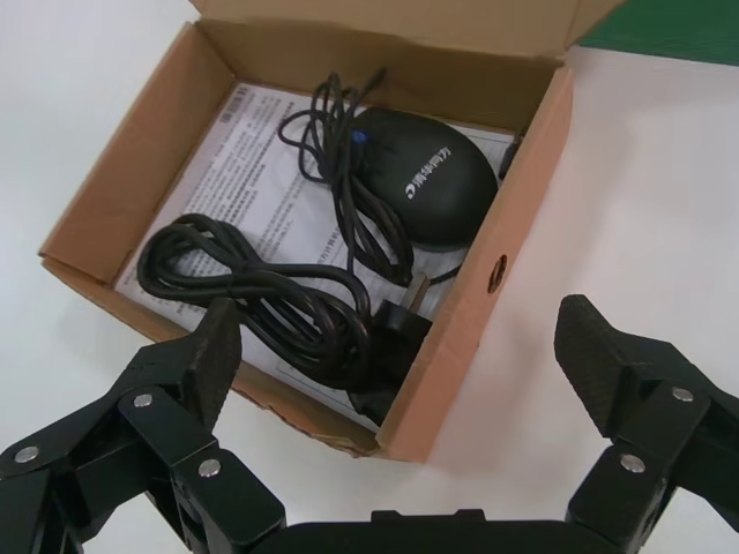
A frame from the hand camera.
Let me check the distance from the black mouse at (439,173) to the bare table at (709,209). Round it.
about 12 cm
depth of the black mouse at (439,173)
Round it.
about 23 cm
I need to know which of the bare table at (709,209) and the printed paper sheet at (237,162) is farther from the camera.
the printed paper sheet
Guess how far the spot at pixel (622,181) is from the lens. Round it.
about 23 cm
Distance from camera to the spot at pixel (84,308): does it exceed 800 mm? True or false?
false
